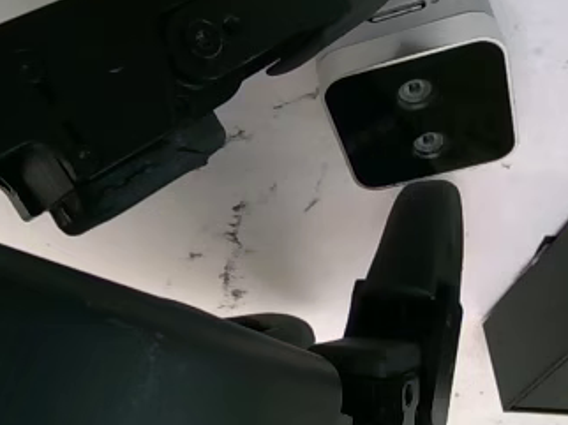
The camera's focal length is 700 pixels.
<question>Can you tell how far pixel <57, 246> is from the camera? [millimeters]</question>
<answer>Around 236 mm</answer>
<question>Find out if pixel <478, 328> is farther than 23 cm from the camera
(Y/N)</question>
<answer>Y</answer>
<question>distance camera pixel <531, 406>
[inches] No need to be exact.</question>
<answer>Around 10 in</answer>
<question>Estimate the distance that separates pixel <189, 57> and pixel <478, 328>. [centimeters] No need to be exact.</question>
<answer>Around 23 cm</answer>
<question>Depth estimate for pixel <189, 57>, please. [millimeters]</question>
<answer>Around 90 mm</answer>
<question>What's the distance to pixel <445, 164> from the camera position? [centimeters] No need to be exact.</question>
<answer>Around 17 cm</answer>
